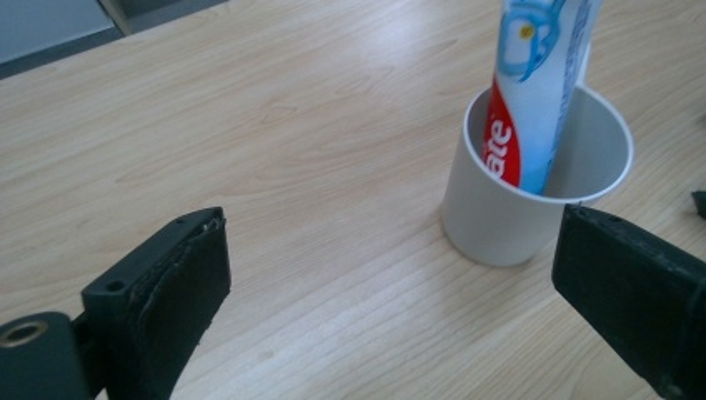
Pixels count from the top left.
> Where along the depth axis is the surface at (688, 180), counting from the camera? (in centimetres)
Approx. 26.1 cm.
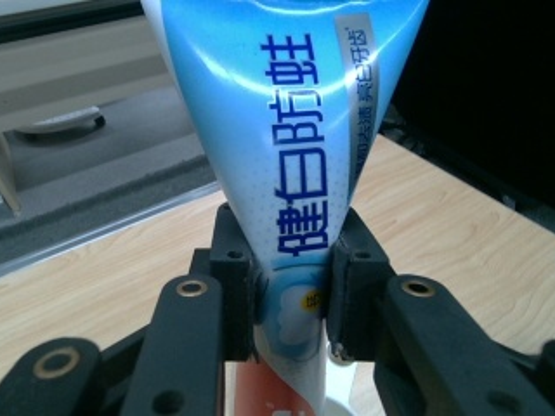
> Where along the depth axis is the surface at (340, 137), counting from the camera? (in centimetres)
Approx. 7.9 cm.
